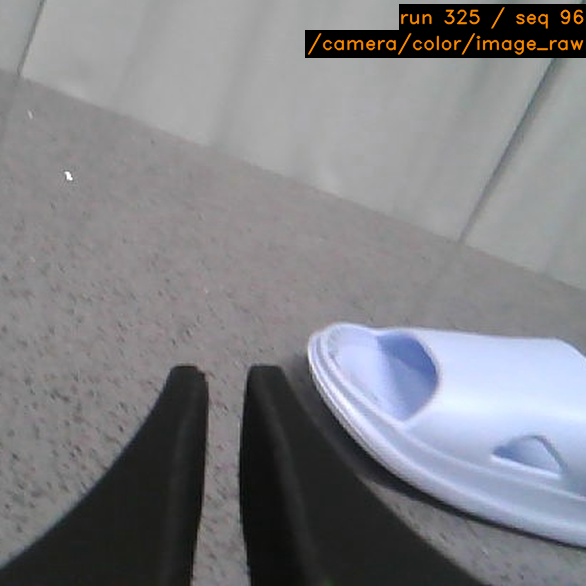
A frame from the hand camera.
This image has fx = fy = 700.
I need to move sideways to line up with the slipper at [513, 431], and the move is 0.113 meters to the right.
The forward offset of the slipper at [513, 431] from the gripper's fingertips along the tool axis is 0.130 meters.
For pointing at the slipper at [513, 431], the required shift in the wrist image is down.
